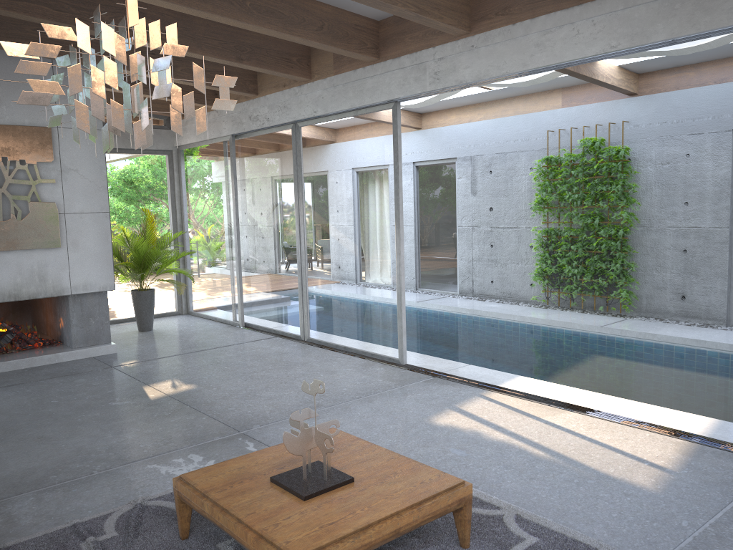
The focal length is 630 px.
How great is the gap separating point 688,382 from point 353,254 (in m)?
3.63

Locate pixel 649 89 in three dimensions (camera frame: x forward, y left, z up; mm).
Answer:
(8688, -3875, 2532)

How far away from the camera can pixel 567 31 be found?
4.78 metres

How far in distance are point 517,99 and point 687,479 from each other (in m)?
7.70

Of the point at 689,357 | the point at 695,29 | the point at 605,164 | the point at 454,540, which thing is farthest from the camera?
the point at 605,164

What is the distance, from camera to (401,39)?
239 inches

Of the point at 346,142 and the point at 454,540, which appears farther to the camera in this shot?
the point at 346,142

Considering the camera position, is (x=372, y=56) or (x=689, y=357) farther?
(x=689, y=357)

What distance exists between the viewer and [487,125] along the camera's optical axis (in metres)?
10.7

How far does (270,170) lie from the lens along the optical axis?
27.4ft

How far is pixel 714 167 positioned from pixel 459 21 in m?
4.60

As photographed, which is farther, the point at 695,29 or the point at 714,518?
the point at 695,29

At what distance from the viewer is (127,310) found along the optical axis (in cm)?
996

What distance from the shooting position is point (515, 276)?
10.6 m

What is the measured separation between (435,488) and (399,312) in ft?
12.2

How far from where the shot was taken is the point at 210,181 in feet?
31.2

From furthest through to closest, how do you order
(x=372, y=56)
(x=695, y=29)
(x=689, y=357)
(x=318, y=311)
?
(x=318, y=311), (x=689, y=357), (x=372, y=56), (x=695, y=29)

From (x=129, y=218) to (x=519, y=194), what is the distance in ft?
20.4

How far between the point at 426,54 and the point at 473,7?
623 mm

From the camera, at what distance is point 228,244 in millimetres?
9251

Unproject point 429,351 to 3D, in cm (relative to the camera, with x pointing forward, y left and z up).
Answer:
(761, -75, -91)

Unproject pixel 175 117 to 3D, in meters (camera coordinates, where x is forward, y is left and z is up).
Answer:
(2.38, 0.72, 0.59)

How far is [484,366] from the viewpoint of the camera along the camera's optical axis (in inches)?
269
